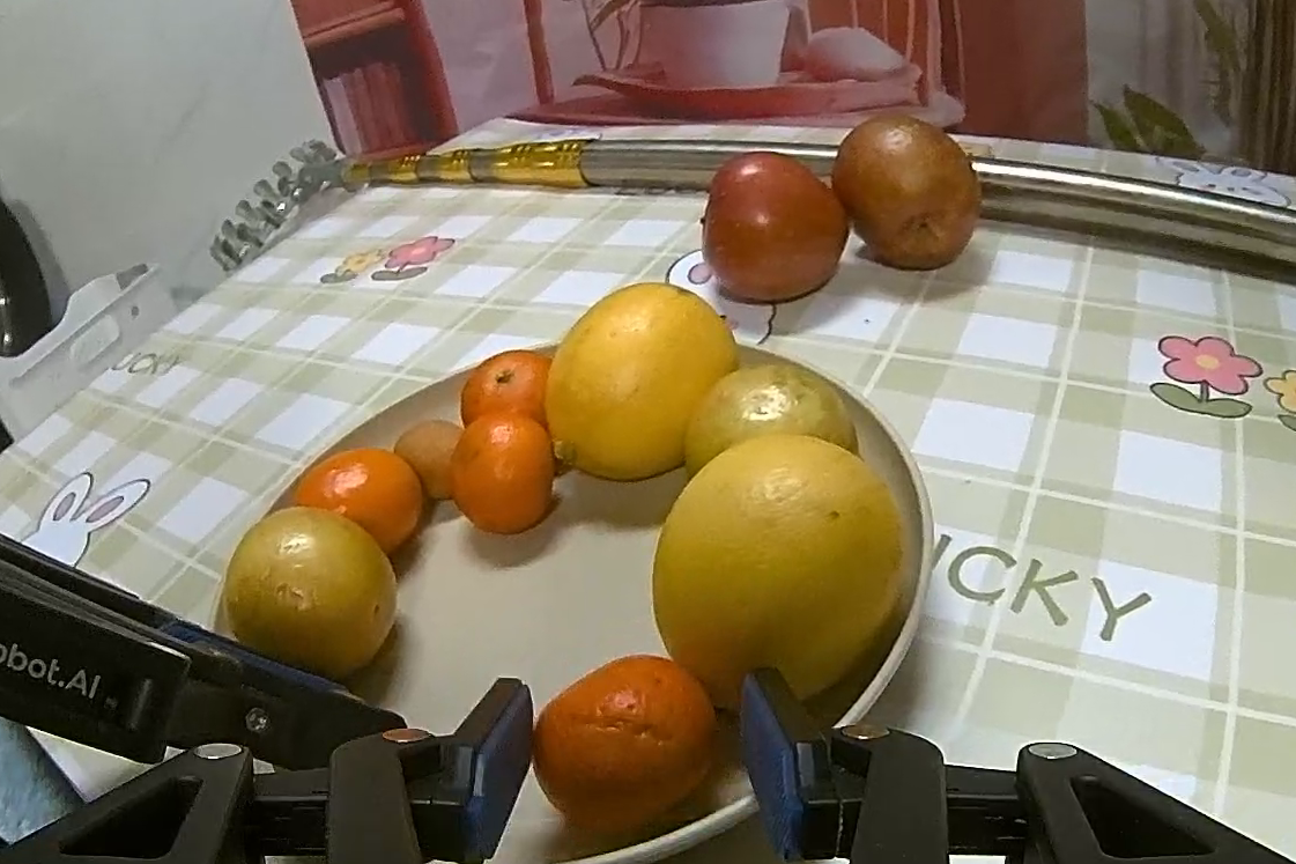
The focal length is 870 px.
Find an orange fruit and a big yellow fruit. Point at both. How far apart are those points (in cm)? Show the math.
Orange fruit: at (623, 743), depth ≈ 13.9 cm
Big yellow fruit: at (778, 560), depth ≈ 16.7 cm
Gap in the image plane ≈ 4.1 cm
Depth gap = 16.7 - 13.9 = 2.8 cm
Straight-line distance = sqrt(gap in the image plane^2 + depth gap^2) = sqrt(4.1^2 + 2.8^2) = 5.0 cm
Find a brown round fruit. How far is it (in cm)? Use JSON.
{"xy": [906, 184], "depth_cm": 31.8}
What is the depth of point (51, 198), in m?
1.251
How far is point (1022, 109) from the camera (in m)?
0.633
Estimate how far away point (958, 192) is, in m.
0.319
